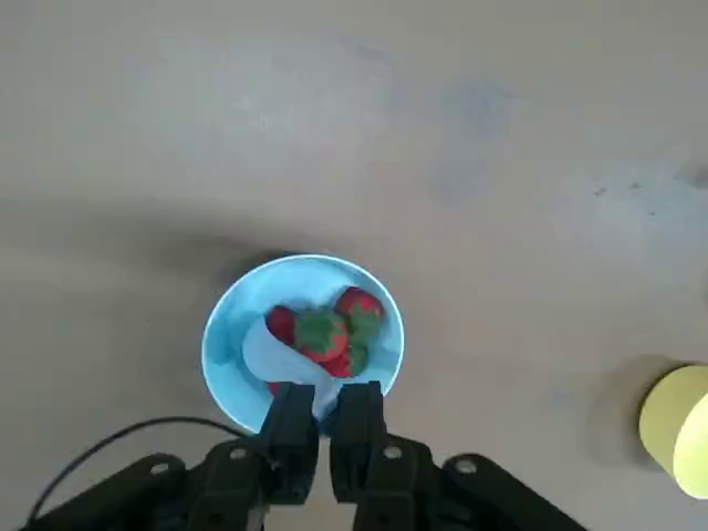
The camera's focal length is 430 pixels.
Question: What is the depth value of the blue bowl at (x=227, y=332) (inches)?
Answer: 10.4 in

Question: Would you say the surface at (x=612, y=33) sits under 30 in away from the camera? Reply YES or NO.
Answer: YES

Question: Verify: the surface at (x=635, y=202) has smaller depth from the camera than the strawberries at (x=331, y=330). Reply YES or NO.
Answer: NO

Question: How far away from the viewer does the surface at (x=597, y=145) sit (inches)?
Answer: 12.7 in

